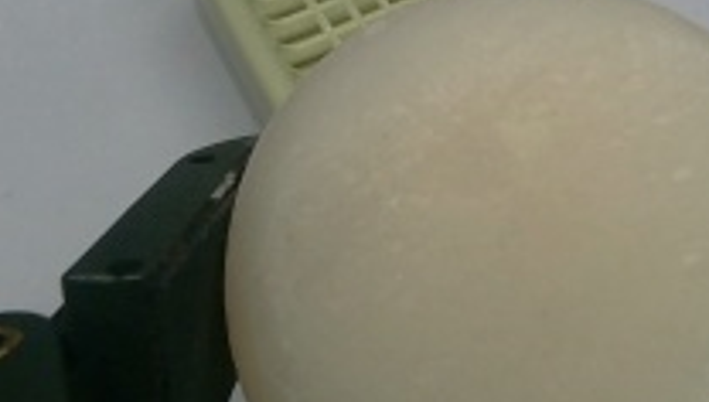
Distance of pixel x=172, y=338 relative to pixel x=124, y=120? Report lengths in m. 0.15
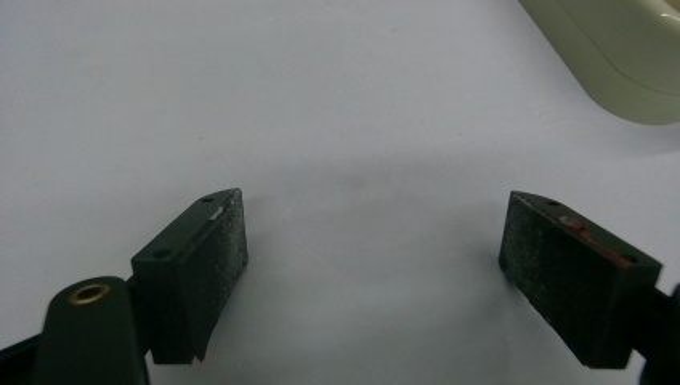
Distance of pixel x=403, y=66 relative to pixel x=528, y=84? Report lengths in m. 0.05
